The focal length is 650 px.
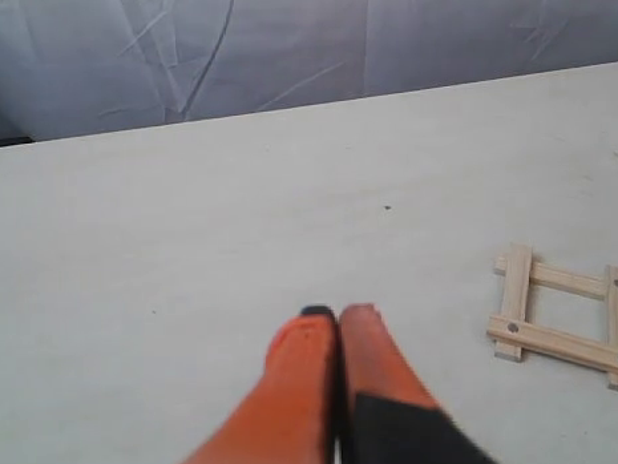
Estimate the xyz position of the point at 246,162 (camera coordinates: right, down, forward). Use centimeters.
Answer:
(-6.1, -6.8, 64.1)

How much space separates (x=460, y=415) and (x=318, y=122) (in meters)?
0.367

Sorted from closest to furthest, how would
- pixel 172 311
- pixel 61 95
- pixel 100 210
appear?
pixel 172 311, pixel 100 210, pixel 61 95

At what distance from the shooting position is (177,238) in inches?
21.93

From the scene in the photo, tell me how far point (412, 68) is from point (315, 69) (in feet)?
0.453

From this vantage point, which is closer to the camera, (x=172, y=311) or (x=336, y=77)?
(x=172, y=311)

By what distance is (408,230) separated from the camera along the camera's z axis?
1.854 ft

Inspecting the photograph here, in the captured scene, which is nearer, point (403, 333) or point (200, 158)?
point (403, 333)

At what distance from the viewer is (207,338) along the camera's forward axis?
0.477m

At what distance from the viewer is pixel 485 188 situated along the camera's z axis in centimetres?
61.3

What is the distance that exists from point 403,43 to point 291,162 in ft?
1.015

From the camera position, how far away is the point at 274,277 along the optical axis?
0.524 meters

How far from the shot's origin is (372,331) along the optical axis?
107 mm

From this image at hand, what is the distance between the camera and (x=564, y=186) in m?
0.616

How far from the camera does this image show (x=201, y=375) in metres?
0.454

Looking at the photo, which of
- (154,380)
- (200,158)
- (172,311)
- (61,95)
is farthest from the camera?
(61,95)

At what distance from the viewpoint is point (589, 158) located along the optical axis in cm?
65.1

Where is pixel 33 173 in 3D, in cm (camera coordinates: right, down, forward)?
(-25.7, -5.6, 62.5)

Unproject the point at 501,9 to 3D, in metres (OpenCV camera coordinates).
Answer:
(0.257, -0.296, 0.848)

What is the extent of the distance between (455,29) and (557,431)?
585 millimetres

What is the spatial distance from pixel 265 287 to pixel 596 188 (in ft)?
1.095

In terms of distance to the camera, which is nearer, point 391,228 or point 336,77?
point 391,228

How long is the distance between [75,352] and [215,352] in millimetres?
96
